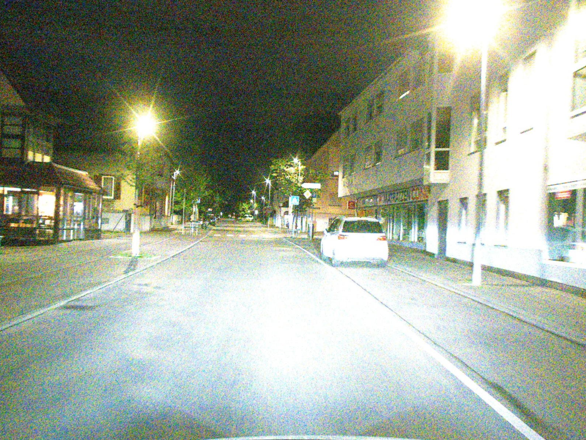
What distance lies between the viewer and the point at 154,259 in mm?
20305

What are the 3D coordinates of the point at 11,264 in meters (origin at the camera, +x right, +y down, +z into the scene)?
(-7.63, 1.16, 16.01)

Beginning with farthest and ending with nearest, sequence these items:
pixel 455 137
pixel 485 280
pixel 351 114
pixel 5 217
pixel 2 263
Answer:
pixel 351 114
pixel 5 217
pixel 455 137
pixel 2 263
pixel 485 280

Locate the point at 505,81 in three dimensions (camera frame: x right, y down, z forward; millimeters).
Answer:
(6251, -3885, 17437)

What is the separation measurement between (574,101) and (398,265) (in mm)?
8952

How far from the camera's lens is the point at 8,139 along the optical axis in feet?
90.4

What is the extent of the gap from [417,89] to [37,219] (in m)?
18.6

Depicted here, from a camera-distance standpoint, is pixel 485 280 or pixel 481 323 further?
pixel 485 280

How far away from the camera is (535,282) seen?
14548 mm

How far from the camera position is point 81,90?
44793mm

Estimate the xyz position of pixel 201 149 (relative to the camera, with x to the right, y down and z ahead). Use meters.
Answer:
(-6.95, -5.10, 44.85)

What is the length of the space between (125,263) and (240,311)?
9.29 meters

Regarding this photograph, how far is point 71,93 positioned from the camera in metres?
44.7

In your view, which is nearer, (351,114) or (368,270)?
(368,270)

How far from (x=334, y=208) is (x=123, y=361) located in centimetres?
5579

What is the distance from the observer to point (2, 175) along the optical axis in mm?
27005

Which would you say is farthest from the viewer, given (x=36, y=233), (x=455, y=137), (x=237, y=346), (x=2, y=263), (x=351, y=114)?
(x=351, y=114)

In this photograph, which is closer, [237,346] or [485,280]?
[237,346]

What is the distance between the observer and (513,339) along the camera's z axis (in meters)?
7.91

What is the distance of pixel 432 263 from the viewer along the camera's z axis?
20.5m

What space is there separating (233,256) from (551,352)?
17.9m

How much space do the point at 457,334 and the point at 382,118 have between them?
27.6 m

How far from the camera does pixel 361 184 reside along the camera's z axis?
3928 centimetres
